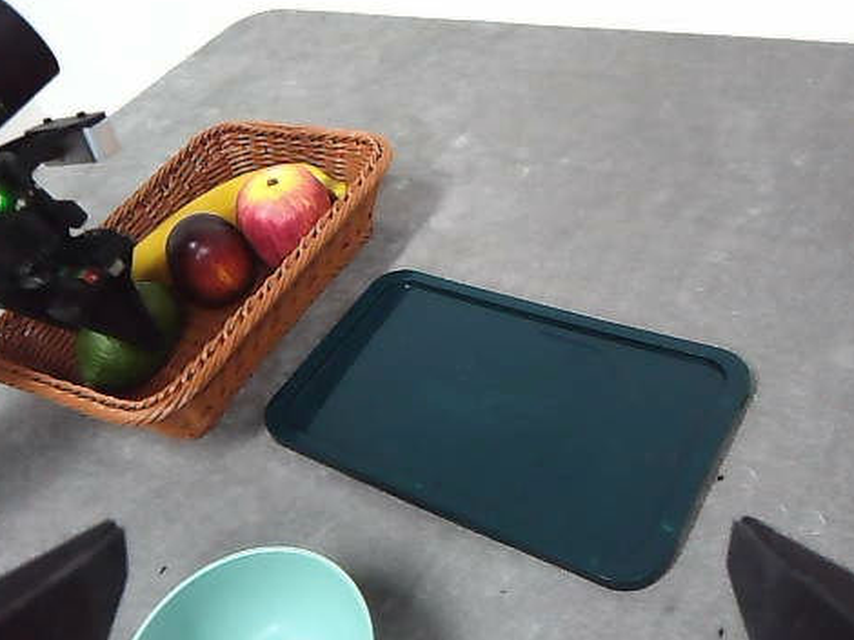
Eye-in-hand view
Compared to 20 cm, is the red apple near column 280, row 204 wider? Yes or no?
No

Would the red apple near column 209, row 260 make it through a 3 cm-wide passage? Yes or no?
No

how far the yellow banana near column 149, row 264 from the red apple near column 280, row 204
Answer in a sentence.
The estimated distance from the red apple near column 280, row 204 to the yellow banana near column 149, row 264 is 11.3 cm.

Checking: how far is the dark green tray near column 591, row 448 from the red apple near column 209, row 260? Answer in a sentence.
The straight-line distance between the dark green tray near column 591, row 448 and the red apple near column 209, row 260 is 29.4 cm.

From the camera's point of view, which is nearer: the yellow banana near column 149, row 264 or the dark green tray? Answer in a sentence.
Of the two, the yellow banana near column 149, row 264 and the dark green tray, the one nearest the camera is the dark green tray.

